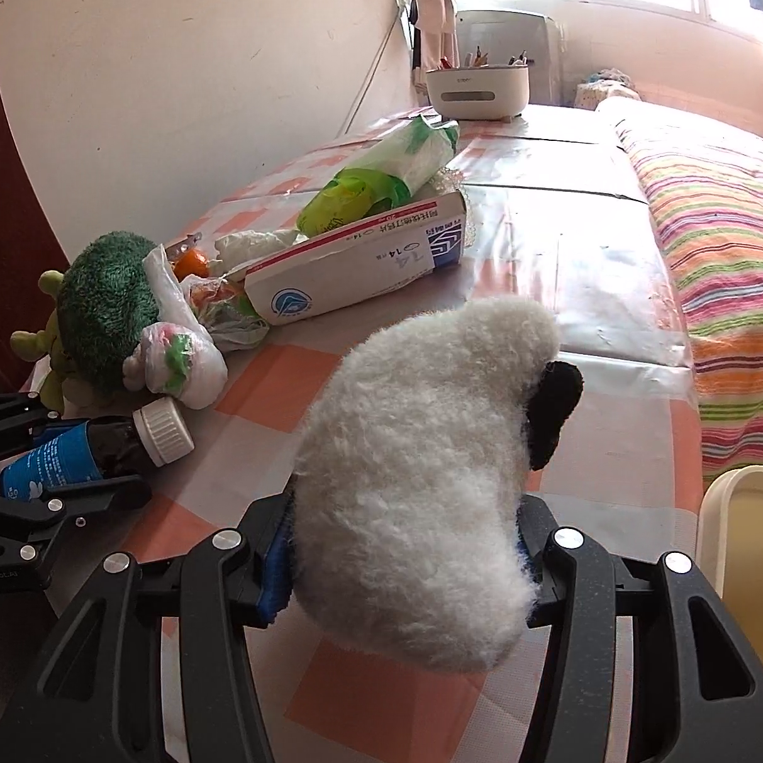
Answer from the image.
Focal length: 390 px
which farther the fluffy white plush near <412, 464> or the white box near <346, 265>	white box
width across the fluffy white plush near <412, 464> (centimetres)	4.9
